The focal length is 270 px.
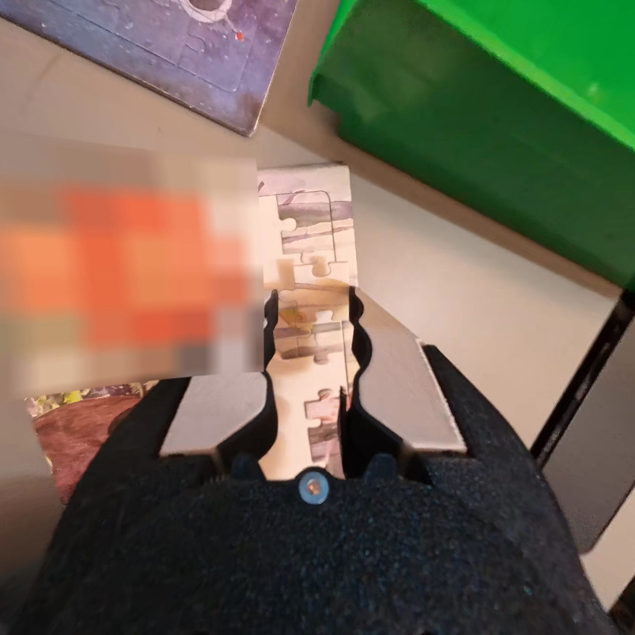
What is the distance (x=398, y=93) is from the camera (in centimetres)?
9.6

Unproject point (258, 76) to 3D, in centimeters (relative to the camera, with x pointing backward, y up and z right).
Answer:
(-14.4, 13.0, -3.2)

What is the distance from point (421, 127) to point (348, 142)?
58 millimetres

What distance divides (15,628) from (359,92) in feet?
0.53

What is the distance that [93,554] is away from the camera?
0.152 ft

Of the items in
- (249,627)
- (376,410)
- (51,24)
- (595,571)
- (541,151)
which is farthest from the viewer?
(595,571)

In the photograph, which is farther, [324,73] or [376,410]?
[324,73]

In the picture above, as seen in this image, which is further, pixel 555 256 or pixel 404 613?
pixel 555 256

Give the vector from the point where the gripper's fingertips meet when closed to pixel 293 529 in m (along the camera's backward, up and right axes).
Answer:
(0.106, -0.052, -0.003)

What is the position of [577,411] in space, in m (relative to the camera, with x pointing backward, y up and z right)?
(-0.211, -0.075, 0.206)

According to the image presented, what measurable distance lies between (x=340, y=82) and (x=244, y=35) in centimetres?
8.2

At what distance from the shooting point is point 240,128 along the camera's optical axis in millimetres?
148

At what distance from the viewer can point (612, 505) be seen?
0.768 feet

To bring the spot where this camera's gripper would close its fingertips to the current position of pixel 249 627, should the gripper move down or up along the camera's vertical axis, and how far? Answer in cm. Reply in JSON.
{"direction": "down", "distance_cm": 5.8}

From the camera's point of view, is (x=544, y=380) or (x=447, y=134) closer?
(x=447, y=134)

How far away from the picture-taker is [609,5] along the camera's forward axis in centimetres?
15.6

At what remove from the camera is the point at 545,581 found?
4.3 centimetres

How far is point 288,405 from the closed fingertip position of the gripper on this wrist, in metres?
0.09

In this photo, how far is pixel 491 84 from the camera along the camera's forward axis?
0.245ft

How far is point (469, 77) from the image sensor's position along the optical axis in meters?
0.08

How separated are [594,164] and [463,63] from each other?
57 mm

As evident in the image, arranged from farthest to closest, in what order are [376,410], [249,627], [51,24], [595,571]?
[595,571] > [51,24] > [376,410] > [249,627]

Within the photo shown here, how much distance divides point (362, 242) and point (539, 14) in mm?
163

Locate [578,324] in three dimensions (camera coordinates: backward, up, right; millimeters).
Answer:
(-197, -5, 193)

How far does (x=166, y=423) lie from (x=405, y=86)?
0.418ft

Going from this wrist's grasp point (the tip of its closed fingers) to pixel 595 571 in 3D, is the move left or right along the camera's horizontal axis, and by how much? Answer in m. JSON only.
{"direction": "right", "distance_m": 0.260}

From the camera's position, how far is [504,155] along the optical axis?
0.342 ft
